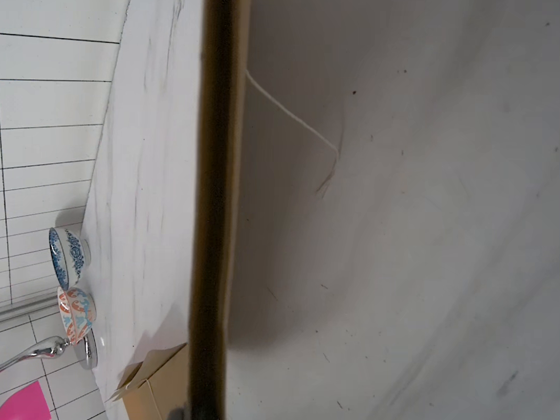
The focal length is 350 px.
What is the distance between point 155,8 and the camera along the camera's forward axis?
0.34 m

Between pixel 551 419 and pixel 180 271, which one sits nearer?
pixel 551 419

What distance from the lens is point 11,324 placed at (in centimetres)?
77.1

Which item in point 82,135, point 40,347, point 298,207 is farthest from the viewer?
point 40,347

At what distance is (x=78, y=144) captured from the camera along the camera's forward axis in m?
0.50

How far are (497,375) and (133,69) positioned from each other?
403 millimetres

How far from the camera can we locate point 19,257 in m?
0.62

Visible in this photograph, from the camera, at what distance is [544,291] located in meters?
0.18

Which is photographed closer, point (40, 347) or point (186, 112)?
point (186, 112)

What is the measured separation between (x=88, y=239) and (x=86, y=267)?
56 millimetres

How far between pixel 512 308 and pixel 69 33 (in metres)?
0.45

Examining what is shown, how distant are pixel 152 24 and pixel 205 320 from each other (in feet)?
1.13

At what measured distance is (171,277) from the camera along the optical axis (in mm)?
411

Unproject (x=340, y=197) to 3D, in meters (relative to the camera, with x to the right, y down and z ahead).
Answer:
(0.034, -0.007, 0.234)

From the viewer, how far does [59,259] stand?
2.000ft

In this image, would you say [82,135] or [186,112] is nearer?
[186,112]

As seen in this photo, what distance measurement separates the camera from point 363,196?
0.22m

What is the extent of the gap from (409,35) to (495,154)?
65 millimetres

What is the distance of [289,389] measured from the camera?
0.30 meters

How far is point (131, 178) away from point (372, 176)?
334 millimetres

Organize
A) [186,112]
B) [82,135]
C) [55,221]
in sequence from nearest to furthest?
[186,112] < [82,135] < [55,221]

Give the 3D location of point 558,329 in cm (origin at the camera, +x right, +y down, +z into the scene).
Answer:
(11.1, 4.7, 17.8)

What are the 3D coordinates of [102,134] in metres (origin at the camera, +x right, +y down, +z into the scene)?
(-0.265, -0.107, 0.486)
